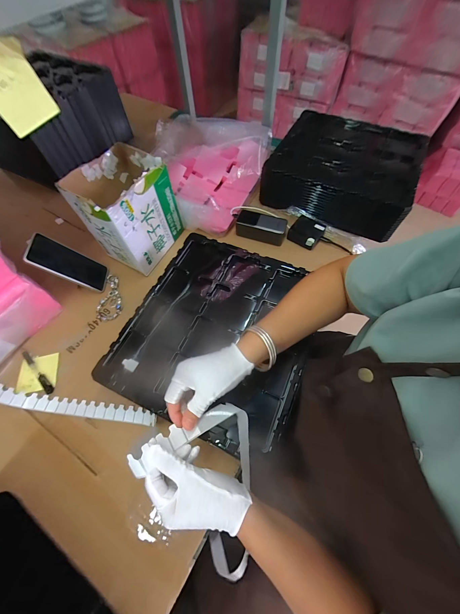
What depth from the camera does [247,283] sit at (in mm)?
512

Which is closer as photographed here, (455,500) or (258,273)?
(455,500)

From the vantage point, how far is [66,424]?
1.531 ft

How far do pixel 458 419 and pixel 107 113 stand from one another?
1.137 meters

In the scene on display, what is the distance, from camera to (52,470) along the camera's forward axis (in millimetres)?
433

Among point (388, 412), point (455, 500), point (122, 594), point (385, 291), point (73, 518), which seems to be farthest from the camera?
point (73, 518)

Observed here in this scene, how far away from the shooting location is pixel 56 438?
45.7 centimetres

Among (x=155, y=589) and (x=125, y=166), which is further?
(x=125, y=166)

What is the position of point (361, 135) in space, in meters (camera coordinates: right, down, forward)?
(0.394, -0.512, 0.720)

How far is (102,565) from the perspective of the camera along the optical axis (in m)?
0.365

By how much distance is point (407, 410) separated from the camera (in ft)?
0.764

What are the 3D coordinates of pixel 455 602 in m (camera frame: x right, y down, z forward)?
(0.159, 0.207, 0.170)

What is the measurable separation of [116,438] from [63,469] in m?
0.099

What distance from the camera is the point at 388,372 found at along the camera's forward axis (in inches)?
9.94

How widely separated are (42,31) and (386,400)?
89.10 inches

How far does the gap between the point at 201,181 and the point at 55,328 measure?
565mm

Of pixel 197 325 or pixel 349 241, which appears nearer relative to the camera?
pixel 197 325

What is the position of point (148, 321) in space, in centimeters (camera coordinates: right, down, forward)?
(-16.2, 2.8, 47.6)

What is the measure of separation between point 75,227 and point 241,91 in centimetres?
175.4

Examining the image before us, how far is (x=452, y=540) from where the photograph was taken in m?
0.182

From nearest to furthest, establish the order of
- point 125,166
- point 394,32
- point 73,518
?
point 73,518, point 125,166, point 394,32

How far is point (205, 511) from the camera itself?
0.260 m

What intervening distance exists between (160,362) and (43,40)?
81.37 inches
